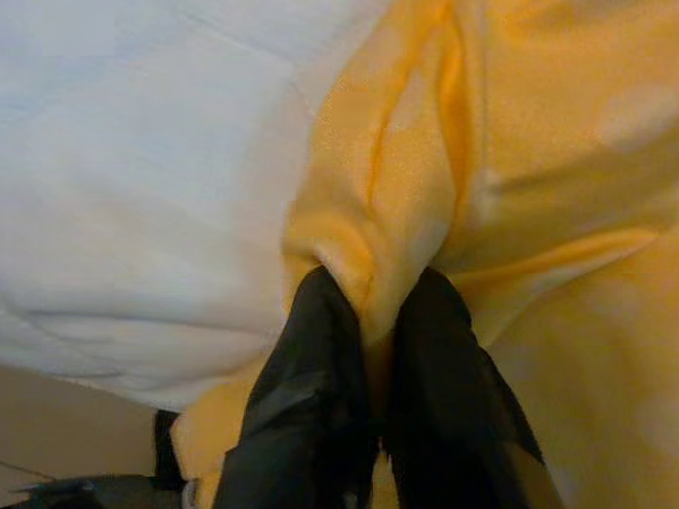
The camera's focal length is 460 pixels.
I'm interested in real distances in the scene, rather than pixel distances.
The vector from pixel (x=571, y=137) to pixel (x=400, y=138) has a length of 27 millimeters.
Measured in 3D, the distance from pixel (x=659, y=68) to pixel (x=487, y=211) is 34 millimeters.
Looking through the camera, pixel (x=659, y=68) is about 72 millimeters away.
Comparing pixel (x=90, y=121) with pixel (x=392, y=122), the object at greater depth is pixel (x=90, y=121).
From the lens, pixel (x=329, y=99) is about 97 millimeters away.
In this image, the depth of pixel (x=487, y=211) is roughly 79 millimeters.
The z-distance from the camera to pixel (x=571, y=137) is 74 millimeters.
From the viewpoint of this photo, pixel (x=400, y=138) is 75 millimeters away.
